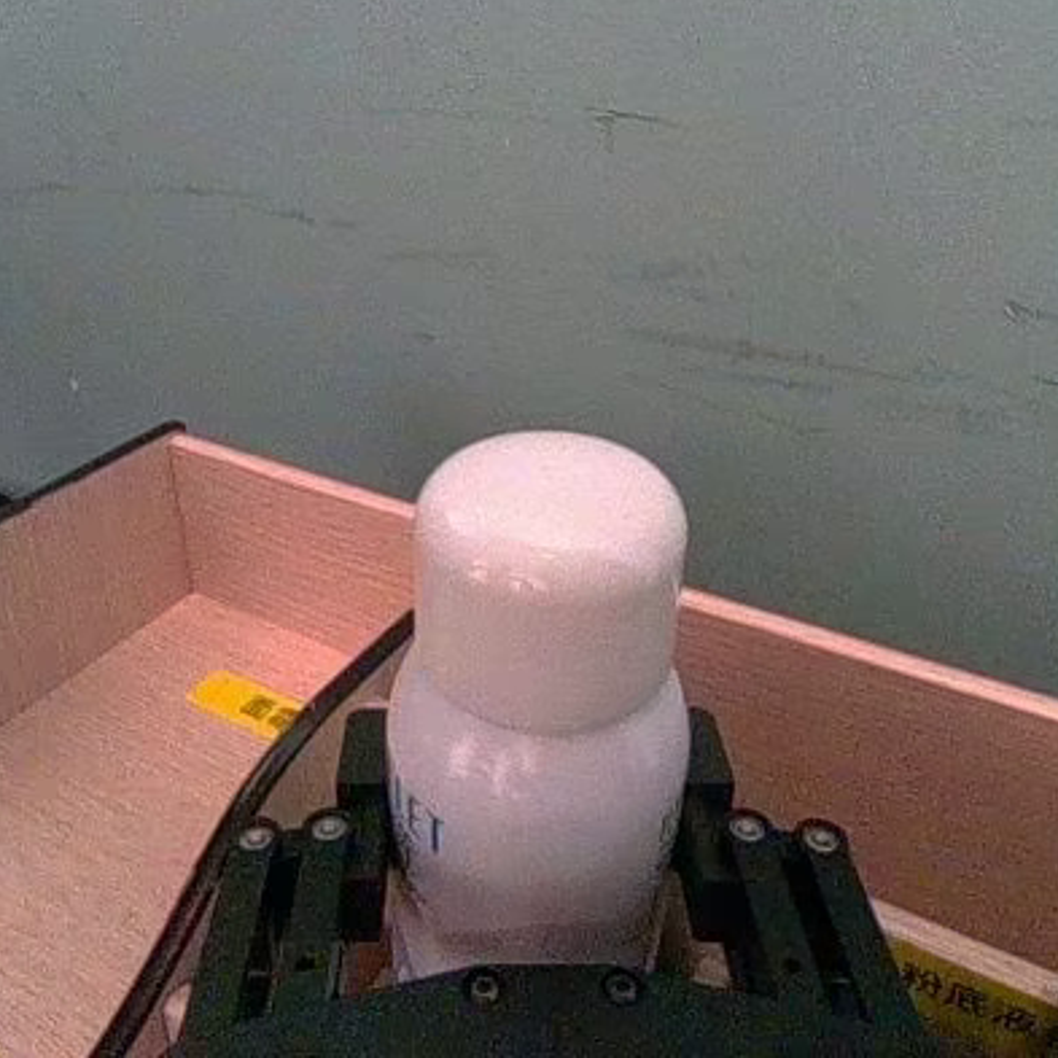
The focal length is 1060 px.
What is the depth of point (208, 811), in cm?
24.9
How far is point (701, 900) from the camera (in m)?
0.136
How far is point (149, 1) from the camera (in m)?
0.361
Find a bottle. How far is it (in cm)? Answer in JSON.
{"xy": [537, 722], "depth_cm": 12.6}
